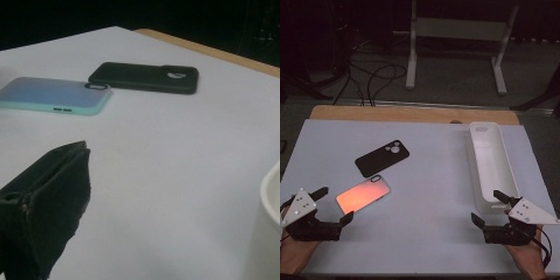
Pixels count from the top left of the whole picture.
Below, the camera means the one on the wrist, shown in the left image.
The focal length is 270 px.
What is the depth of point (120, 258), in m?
0.190
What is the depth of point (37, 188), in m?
0.062
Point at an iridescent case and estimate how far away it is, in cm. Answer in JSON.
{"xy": [51, 96], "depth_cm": 36.0}
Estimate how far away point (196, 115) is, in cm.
34.6
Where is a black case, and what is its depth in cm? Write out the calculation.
Location: (144, 77)
Edges: (91, 75), (197, 80)
Span in pixels = √((197 - 91)² + (80 - 75)²) = 106 px
Actual span ≈ 16.5 cm
Depth = focal length × actual span / span in pixels = 270 × 16.5 / 106 = 42.0 cm
